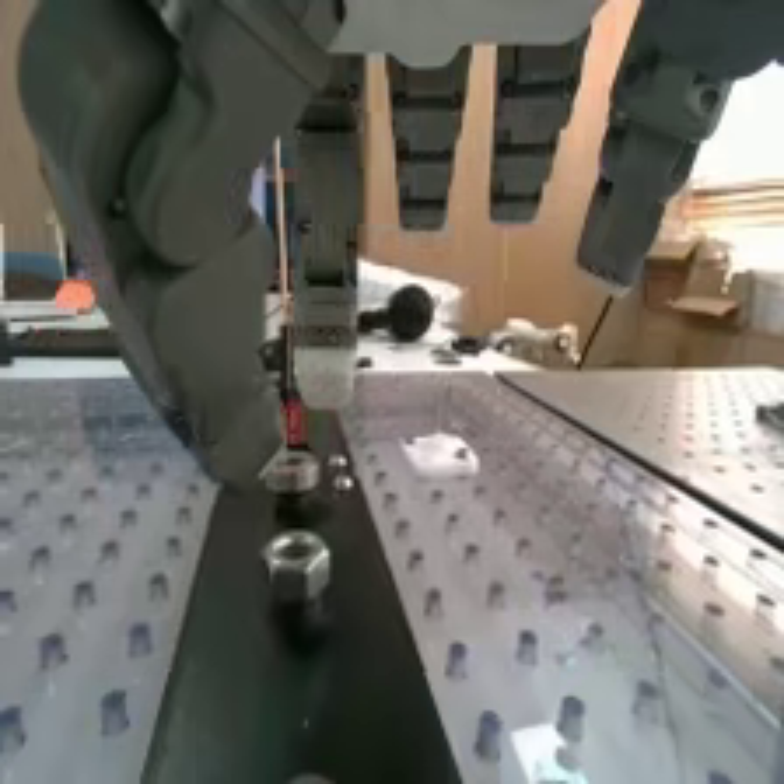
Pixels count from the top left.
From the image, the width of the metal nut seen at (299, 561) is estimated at 1.7 centimetres.
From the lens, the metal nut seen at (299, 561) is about 14.3 centimetres away.
